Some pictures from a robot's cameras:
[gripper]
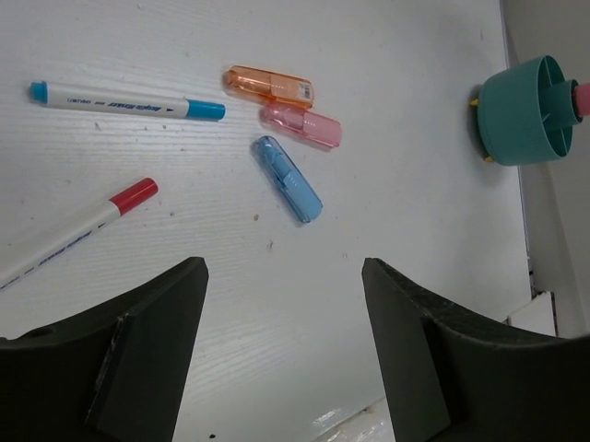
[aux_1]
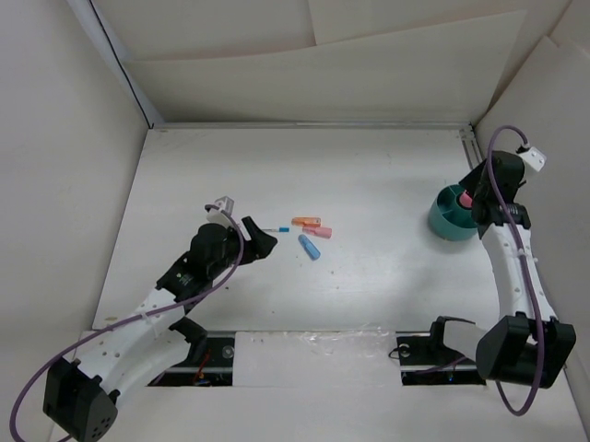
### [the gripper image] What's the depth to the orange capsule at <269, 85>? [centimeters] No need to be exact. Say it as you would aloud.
thirty centimetres

